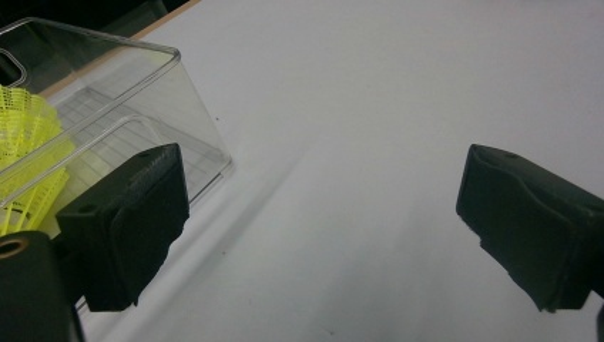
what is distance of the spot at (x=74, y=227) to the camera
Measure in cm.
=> 6.2 cm
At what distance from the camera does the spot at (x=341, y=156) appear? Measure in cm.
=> 19.1 cm
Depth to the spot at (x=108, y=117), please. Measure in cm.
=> 13.0 cm
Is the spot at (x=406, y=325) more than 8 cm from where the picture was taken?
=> yes
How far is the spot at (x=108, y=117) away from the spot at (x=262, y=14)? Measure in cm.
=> 30.1 cm
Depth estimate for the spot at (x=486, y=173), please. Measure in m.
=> 0.080 m
